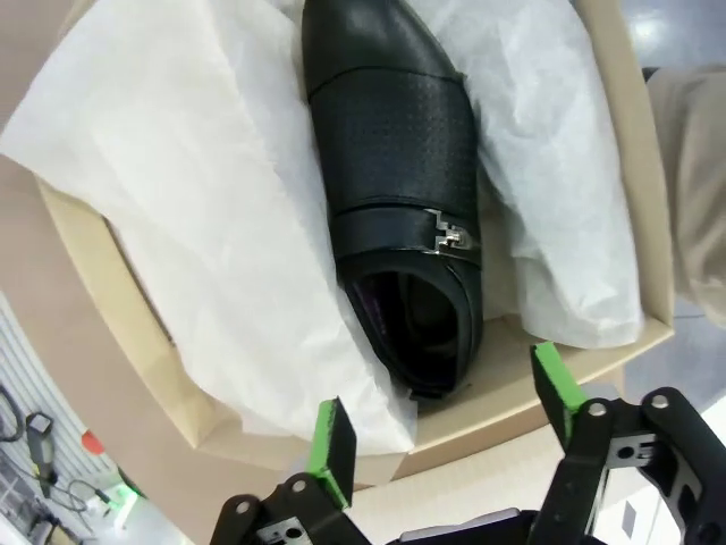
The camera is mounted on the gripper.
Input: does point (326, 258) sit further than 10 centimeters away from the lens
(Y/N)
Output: Y.
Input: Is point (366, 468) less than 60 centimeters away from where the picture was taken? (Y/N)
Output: Y.
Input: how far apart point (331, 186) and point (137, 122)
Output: About 12.3 centimeters.
